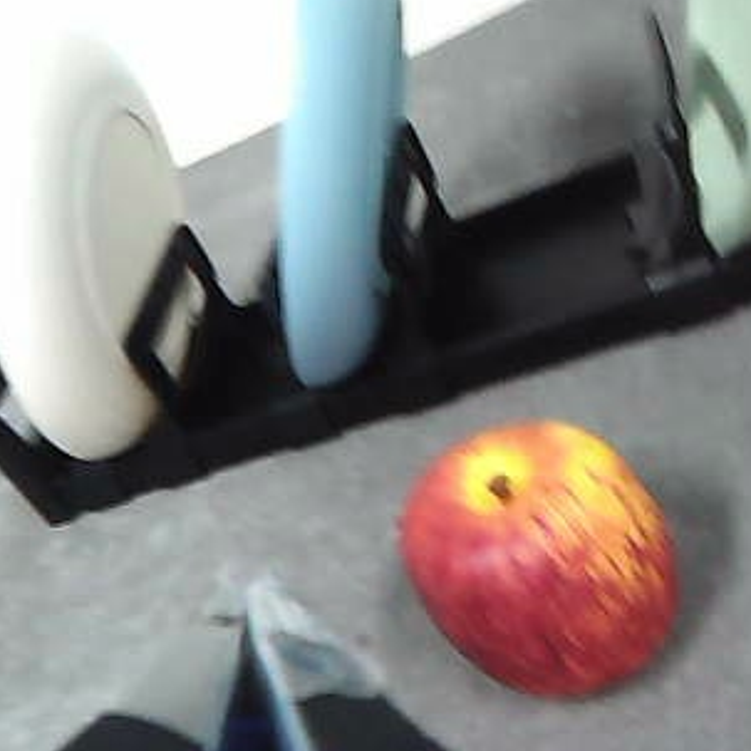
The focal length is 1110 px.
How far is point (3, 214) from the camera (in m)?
0.42
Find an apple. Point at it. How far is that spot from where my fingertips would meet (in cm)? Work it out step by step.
Where the fingertips would meet: pixel (246, 608), depth ~ 13.4 cm
Apple: pixel (534, 539), depth ~ 29.1 cm
Forward = object depth - fingertip depth = 29.1 - 13.4 = 15.7 cm
Right of the fingertips ~ 7.5 cm
Down from the fingertips ~ 1.2 cm
Distance = sqrt(forward**2 + right**2 + down**2) = sqrt(15.7**2 + 7.5**2 + 1.2**2) = 17.4 cm
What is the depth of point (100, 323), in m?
0.46
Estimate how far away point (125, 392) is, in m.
0.48
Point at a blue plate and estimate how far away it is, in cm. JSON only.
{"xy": [345, 117], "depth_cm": 36.4}
